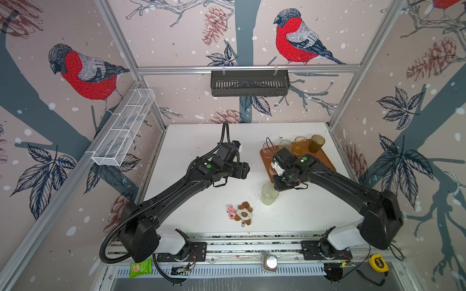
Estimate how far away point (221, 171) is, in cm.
58.6
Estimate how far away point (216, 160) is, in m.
0.606
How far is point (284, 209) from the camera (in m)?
0.862
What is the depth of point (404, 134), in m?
0.703
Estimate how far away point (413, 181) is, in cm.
67.1
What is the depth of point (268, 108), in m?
1.185
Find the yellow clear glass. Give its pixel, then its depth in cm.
(299, 141), 105.9 cm
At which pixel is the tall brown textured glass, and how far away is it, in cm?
(317, 141), 106.0 cm
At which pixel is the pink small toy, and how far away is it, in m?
(232, 213), 0.813 m
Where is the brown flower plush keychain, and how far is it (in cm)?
(244, 213), 81.7 cm
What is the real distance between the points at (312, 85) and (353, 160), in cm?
50.5
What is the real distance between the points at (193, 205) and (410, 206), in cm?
91.0
